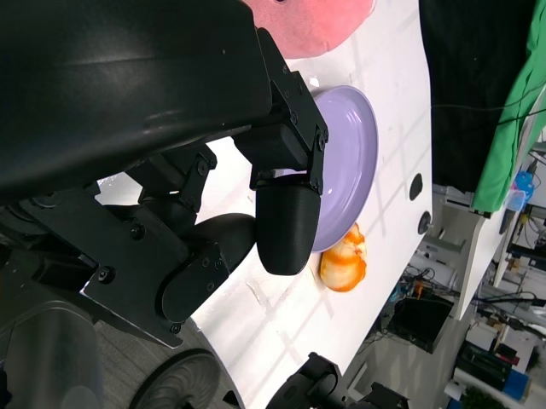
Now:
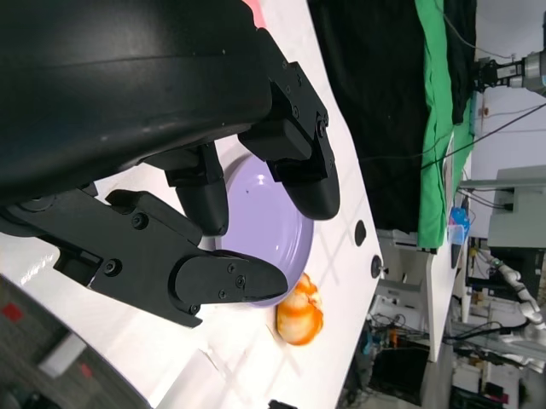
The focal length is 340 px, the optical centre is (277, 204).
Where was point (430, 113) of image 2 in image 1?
[527, 60]
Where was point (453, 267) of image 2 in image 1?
[501, 233]
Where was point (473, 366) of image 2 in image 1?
[490, 327]
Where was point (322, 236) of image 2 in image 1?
[378, 186]
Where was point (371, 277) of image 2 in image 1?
[417, 233]
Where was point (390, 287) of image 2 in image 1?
[429, 243]
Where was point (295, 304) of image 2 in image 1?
[342, 253]
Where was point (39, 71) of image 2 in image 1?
on the gripper
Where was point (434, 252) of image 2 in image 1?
[487, 216]
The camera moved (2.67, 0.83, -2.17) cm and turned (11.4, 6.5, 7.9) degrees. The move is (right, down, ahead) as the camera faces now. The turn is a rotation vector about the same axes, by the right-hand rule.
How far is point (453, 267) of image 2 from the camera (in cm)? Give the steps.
In image 1: (501, 233)
Lens distortion: small
With the camera's turn undone = (501, 233) rotated by (-11.4, -6.5, -7.9) degrees = (461, 271)
Parallax in x = 461 − 453 = 8 px, too small to triangulate
Depth by eye ≈ 153.7 cm
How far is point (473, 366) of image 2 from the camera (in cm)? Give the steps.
In image 1: (490, 327)
Lens distortion: small
With the camera's turn undone = (490, 327) rotated by (-11.4, -6.5, -7.9) degrees = (474, 369)
Parallax in y = 369 − 366 = 3 px, too small to triangulate
Depth by eye ≈ 542.5 cm
